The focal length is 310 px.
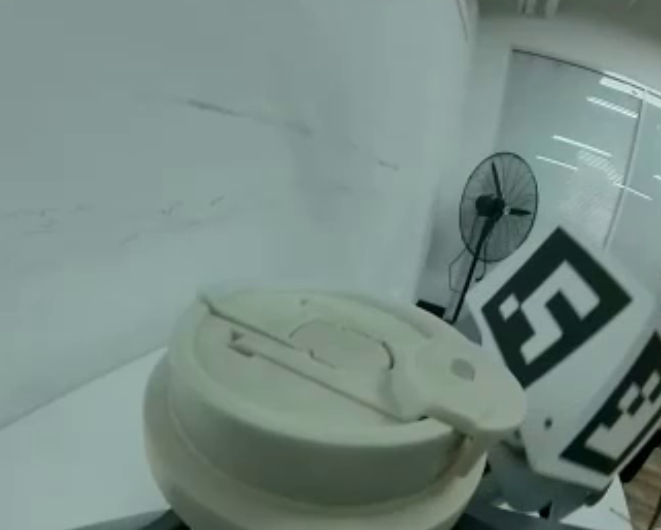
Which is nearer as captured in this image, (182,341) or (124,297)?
(182,341)

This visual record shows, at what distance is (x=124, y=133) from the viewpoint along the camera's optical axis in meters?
0.32

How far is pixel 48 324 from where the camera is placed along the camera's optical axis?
0.837 feet

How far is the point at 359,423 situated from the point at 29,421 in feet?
1.21

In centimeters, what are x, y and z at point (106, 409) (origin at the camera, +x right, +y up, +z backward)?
(-23.9, -14.0, -25.4)

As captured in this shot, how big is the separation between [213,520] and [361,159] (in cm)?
92.4

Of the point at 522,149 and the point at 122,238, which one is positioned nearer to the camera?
the point at 122,238

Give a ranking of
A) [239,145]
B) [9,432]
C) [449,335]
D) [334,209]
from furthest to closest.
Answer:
[334,209] → [239,145] → [9,432] → [449,335]

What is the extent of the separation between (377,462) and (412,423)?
0.041 feet

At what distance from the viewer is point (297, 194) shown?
655 millimetres

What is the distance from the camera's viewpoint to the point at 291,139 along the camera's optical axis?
0.60m

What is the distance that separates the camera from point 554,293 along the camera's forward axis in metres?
0.14

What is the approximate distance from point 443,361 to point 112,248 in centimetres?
37.5

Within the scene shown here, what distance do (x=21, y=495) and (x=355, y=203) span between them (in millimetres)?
927

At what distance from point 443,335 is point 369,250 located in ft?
3.43

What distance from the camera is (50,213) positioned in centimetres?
25.2

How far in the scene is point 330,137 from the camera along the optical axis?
2.365 ft

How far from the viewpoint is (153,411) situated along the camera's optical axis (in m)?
0.07

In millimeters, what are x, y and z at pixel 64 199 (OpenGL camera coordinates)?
(-265, 86, -265)

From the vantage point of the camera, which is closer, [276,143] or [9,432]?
[9,432]

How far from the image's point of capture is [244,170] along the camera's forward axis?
1.648ft

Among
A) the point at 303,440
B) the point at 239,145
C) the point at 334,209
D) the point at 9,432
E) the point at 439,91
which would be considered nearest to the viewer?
the point at 303,440

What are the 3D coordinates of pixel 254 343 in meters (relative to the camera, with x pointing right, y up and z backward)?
(-0.021, -0.021, -0.083)
